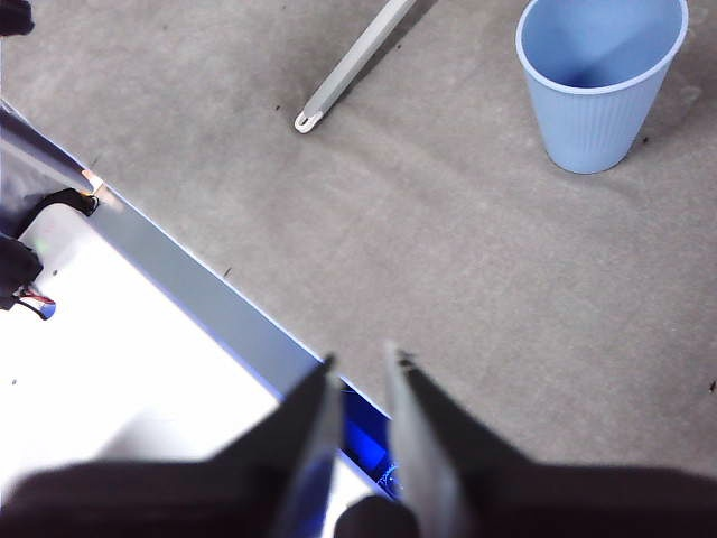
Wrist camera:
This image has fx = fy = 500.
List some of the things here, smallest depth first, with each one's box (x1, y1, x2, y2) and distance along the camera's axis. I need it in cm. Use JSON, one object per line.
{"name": "blue plastic cup", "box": [516, 0, 689, 174], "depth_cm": 33.9}
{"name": "grey metal bar", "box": [295, 0, 416, 133], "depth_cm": 43.2}

